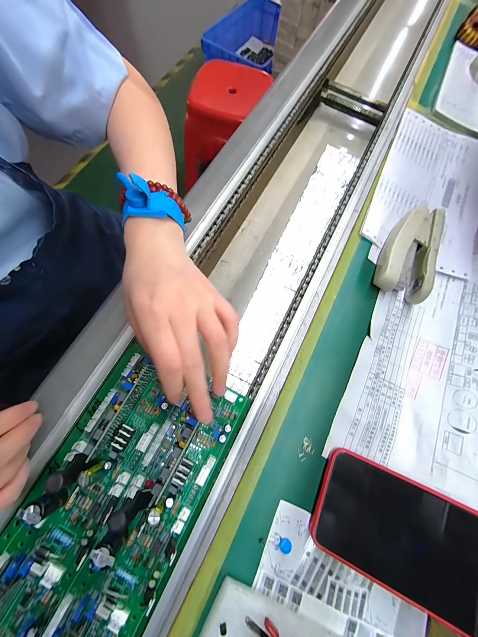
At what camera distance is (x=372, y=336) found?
0.831 feet

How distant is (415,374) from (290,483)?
0.167 metres

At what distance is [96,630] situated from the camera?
7.04 inches

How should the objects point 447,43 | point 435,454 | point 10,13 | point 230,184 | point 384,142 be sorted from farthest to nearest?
point 447,43, point 384,142, point 230,184, point 435,454, point 10,13

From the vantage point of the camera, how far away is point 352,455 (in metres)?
0.210

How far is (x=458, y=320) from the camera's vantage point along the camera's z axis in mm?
262

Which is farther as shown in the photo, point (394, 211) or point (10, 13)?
point (394, 211)

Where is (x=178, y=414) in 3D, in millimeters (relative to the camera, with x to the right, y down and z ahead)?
(-58, 92, 230)

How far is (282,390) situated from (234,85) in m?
1.067

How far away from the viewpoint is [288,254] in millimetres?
397

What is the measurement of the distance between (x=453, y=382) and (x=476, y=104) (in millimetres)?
457

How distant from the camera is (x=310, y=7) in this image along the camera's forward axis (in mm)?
1005

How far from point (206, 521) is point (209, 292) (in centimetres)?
19.1

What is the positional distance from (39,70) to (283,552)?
42.4 cm

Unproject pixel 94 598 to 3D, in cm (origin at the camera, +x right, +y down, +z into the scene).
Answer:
(-11.1, 21.6, 18.4)

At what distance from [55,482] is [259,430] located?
0.552 ft

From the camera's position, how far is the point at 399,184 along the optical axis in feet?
1.027

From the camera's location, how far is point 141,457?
0.711 feet

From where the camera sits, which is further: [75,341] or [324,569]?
[75,341]

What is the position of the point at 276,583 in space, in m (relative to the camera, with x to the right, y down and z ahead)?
(0.029, 0.209, 0.188)

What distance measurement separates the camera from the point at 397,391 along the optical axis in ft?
0.781

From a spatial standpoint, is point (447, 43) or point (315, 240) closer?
point (315, 240)

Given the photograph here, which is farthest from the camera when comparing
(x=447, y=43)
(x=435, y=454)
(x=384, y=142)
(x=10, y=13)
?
(x=447, y=43)
